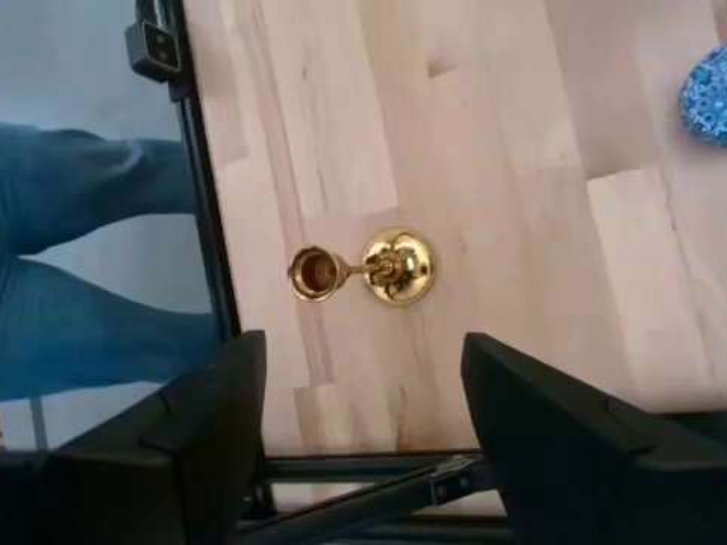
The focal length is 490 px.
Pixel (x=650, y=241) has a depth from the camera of 36 cm.
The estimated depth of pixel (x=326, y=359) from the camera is 46 cm.
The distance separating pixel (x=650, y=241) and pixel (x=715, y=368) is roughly 9 cm.
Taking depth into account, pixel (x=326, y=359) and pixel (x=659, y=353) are 26 cm apart.
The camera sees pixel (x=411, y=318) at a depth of 43 cm.
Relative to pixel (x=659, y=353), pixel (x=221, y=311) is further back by 14 cm.
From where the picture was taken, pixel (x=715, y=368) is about 35 cm away.
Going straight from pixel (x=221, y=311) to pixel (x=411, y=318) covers 20 cm.
